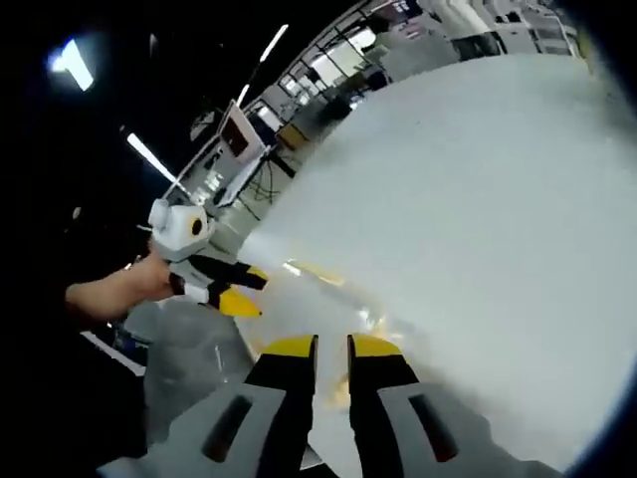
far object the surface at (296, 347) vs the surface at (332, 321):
surface at (332, 321)
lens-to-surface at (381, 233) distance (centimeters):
30
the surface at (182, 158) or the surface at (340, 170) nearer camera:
surface at (340, 170)
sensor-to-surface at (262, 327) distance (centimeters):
35
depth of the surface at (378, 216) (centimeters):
32
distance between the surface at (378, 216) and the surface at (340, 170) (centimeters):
26
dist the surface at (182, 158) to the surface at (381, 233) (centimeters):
600
